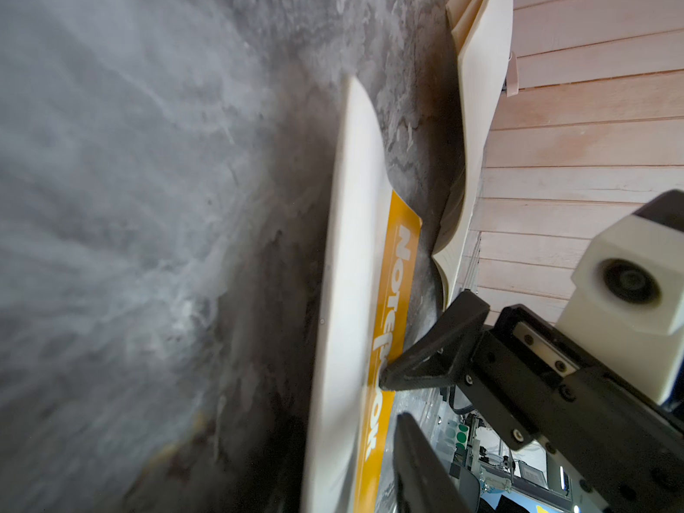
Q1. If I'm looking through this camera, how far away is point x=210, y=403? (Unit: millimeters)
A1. 66 mm

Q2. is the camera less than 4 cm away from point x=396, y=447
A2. no

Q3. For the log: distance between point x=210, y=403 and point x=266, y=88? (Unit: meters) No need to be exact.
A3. 0.07 m

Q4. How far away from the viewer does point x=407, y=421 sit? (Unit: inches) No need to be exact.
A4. 3 in

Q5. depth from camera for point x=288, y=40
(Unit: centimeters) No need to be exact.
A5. 7 cm

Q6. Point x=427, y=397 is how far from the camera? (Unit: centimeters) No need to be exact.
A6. 31 cm

